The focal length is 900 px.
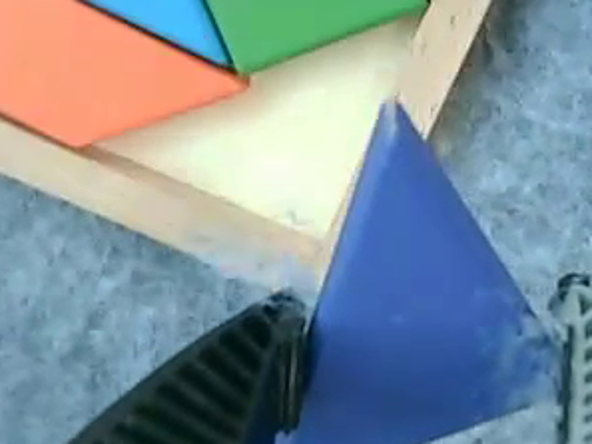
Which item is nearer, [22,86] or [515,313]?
[515,313]

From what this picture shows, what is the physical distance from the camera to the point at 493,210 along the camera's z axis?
0.557ft

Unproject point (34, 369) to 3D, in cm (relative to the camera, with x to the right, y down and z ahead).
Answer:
(-5.6, 3.1, 20.3)

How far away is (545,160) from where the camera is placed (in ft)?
0.54

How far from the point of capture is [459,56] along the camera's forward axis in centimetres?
15.2

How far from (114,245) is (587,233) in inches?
3.71

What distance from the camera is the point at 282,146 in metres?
0.17

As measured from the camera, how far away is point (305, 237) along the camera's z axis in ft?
0.57

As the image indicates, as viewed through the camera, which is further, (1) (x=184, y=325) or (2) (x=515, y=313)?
(1) (x=184, y=325)

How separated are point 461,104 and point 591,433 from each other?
3.29 inches

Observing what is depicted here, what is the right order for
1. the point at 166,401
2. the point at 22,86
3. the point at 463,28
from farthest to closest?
the point at 22,86 > the point at 463,28 > the point at 166,401

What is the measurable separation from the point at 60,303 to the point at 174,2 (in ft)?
0.24

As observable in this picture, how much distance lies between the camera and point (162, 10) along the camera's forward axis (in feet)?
0.52

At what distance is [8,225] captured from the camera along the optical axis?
19.1cm

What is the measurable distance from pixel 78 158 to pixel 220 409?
0.09 m

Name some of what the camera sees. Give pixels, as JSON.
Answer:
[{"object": "dark blue triangle", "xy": [399, 269]}]

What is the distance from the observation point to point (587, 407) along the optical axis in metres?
0.10

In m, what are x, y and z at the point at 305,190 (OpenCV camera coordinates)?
(0.002, -0.006, 0.170)
